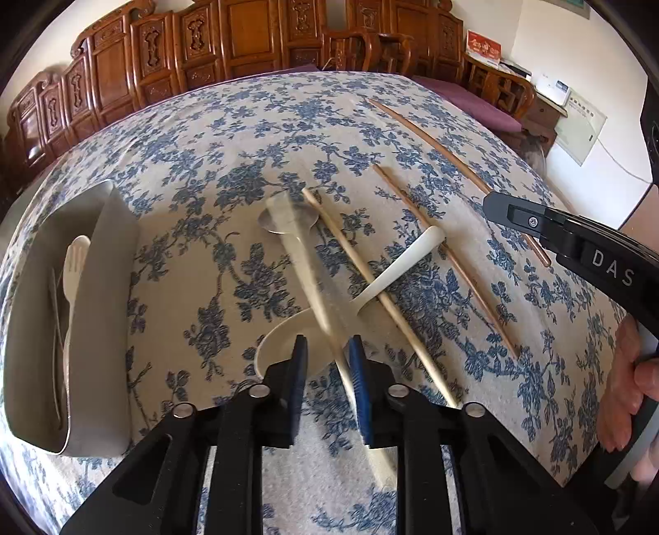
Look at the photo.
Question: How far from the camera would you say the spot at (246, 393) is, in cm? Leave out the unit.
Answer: 7.7

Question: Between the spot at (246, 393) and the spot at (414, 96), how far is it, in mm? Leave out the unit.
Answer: 553

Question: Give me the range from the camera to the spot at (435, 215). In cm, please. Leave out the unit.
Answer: 20.0

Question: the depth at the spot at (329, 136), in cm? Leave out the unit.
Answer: 26.1

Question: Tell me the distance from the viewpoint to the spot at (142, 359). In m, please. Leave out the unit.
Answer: 0.125

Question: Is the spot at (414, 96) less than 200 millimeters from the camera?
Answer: No.

